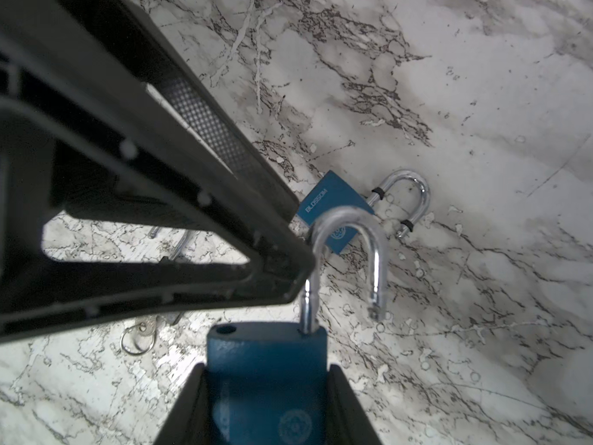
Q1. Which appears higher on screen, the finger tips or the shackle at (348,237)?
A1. the shackle at (348,237)

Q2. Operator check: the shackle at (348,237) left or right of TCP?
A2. right

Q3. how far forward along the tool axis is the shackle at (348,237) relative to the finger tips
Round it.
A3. about 9 cm

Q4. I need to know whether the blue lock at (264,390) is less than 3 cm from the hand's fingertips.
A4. yes

